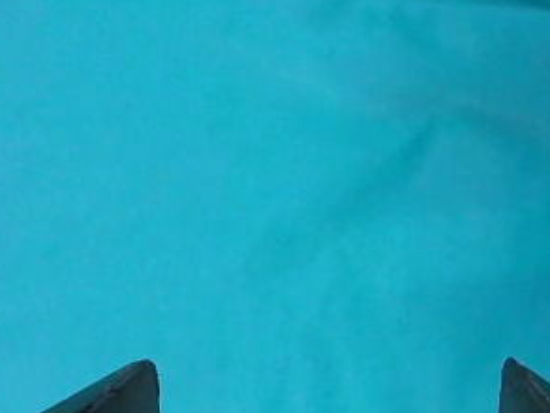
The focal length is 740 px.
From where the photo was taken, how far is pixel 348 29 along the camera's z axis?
0.276 m

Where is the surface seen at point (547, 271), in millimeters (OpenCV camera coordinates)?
(102, 24, 269)

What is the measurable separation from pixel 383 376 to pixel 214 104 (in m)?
0.123

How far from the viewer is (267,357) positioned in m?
0.289

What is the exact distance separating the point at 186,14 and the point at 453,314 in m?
0.150

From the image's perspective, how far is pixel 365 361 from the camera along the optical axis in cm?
28.2

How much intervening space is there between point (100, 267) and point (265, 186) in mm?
74

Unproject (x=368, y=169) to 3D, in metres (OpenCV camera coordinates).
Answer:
(0.036, -0.013, 0.279)

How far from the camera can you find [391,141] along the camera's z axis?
27.7 cm

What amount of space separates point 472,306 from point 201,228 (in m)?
0.108

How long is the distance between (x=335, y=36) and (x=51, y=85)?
111mm

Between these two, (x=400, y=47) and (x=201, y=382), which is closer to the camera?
(x=400, y=47)

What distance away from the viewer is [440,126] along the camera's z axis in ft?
0.897

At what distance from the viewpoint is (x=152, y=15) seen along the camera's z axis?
0.289 meters

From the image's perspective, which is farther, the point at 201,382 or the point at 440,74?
the point at 201,382

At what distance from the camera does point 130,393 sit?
5.14 inches

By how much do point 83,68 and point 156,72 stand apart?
2.9 centimetres

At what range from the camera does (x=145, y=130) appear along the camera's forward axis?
0.294 m

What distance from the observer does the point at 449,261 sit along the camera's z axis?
10.83 inches

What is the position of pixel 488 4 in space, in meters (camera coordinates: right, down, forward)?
(0.076, -0.071, 0.263)

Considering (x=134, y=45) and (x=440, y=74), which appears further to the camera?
(x=134, y=45)
